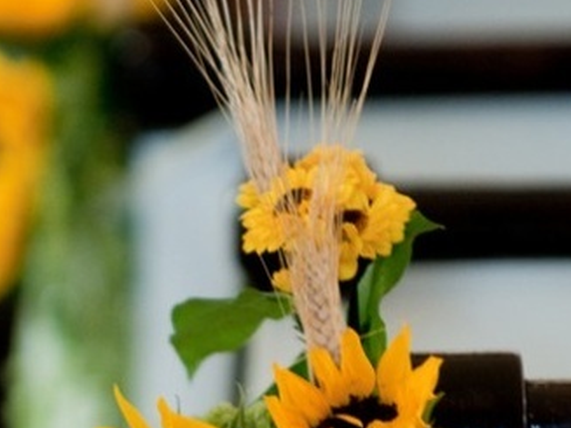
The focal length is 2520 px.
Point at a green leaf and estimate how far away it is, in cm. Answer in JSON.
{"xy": [386, 283], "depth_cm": 87.5}
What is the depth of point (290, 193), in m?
0.846
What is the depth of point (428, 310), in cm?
109.1
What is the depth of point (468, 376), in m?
0.877
